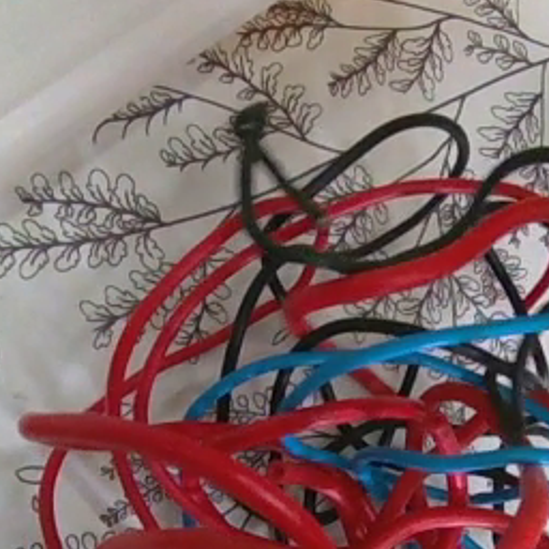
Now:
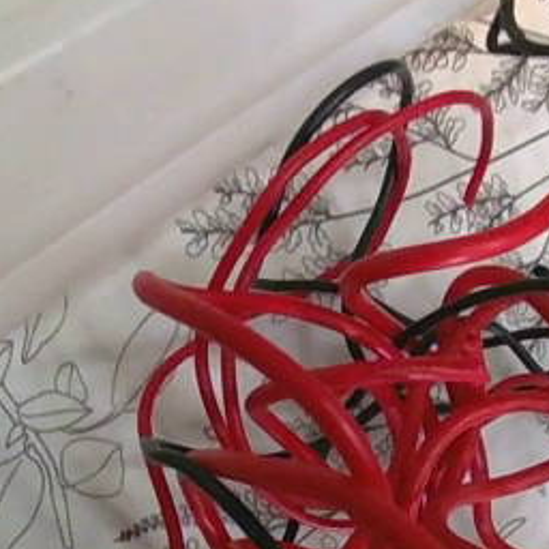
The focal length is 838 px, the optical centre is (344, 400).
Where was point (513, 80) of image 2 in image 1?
[380, 57]
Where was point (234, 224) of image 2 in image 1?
[47, 237]
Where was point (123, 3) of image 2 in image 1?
out of view
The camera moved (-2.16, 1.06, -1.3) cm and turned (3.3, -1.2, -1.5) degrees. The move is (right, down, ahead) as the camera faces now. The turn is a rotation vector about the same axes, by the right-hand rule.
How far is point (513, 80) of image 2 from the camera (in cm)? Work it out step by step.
In image 1: (380, 57)
Lens distortion: small
Corrected for the turn = (380, 57) rotated by (-3.3, 1.2, 1.5) degrees = (405, 113)
Disparity in x = 405 - 513 = -108 px
Pixels from centre = 405 - 344 = 61 px
Depth = (focal length · move right - pixels from centre · move ahead) / disparity = (838 · (-2.16) - 61 · (-1.3)) / (-108) = (-1810.08 - (-79.3)) / (-108) = -1730.78 / (-108) = 16.0 cm
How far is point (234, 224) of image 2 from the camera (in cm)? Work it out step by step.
In image 1: (47, 237)
Lens distortion: small
Corrected for the turn = (47, 237) rotated by (-3.3, 1.2, 1.5) degrees = (73, 280)
Disparity in x = 73 - 234 = -161 px
Pixels from centre = 73 - 344 = -271 px
Depth = (focal length · move right - pixels from centre · move ahead) / disparity = (838 · (-2.16) - (-271) · (-1.3)) / (-161) = (-1810.08 - 352.3) / (-161) = -2162.38 / (-161) = 13.4 cm
